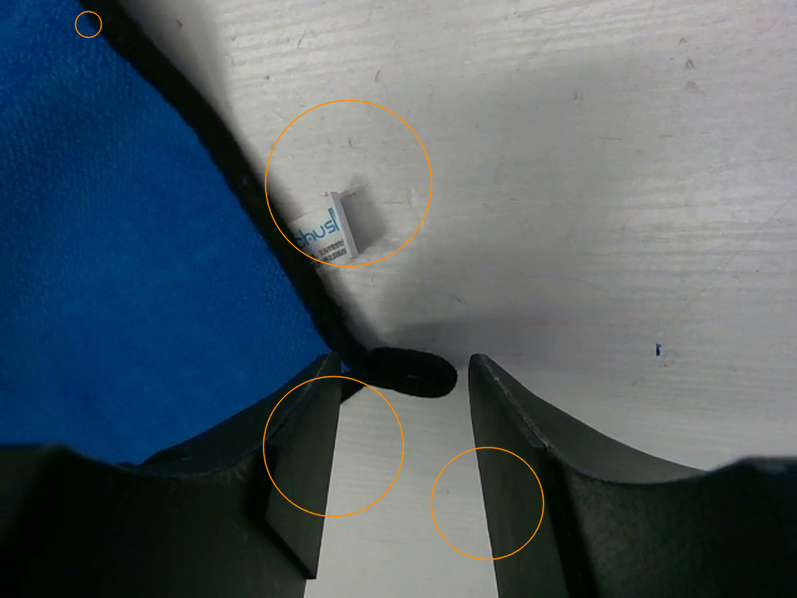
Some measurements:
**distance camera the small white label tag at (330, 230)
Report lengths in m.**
From where the picture was taken, the small white label tag at (330, 230) is about 0.16m away.

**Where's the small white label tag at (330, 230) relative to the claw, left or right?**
Compared with the jaws, the small white label tag at (330, 230) is off to the left.

